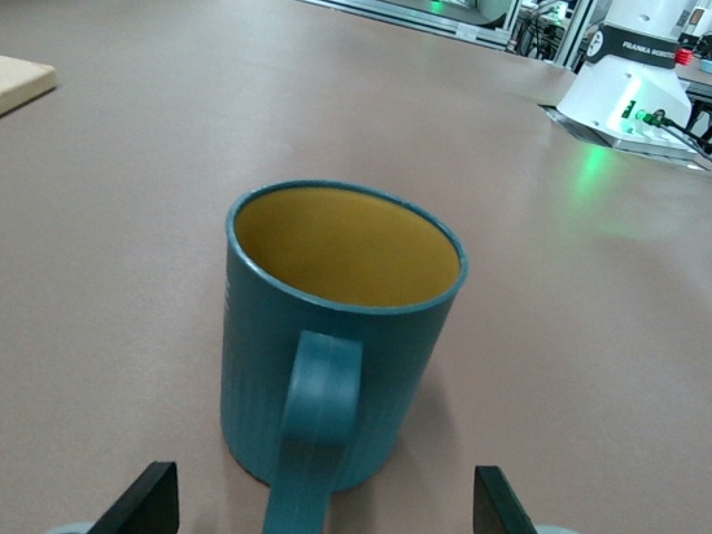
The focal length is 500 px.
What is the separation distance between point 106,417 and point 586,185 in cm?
54.2

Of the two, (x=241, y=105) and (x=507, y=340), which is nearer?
(x=507, y=340)

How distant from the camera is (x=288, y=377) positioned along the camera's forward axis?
152mm

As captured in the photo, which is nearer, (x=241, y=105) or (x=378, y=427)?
(x=378, y=427)

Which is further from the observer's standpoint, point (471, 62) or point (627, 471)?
point (471, 62)

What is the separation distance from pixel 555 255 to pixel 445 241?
25.5cm

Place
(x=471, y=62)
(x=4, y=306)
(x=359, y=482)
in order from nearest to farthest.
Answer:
(x=359, y=482) < (x=4, y=306) < (x=471, y=62)

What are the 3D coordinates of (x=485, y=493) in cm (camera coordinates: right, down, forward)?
(3.5, 6.1, 13.2)

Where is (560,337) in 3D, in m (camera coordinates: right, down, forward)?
(0.127, 0.044, 0.309)

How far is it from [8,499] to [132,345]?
0.08 meters

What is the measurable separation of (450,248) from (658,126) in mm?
753

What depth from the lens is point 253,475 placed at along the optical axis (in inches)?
7.45

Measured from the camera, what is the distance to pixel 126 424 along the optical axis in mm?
198

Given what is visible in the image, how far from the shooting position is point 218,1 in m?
1.08

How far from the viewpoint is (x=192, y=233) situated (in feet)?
1.06

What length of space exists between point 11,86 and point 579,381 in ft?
1.58

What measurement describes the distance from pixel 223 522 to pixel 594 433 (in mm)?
181

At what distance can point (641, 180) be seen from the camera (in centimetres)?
63.9

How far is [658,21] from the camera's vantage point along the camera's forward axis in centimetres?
70.7

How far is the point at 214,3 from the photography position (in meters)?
1.07

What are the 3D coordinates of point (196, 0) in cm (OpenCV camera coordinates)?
(-32.6, -54.4, 104.1)

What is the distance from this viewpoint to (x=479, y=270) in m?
0.36

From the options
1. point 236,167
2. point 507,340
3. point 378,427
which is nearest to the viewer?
point 378,427
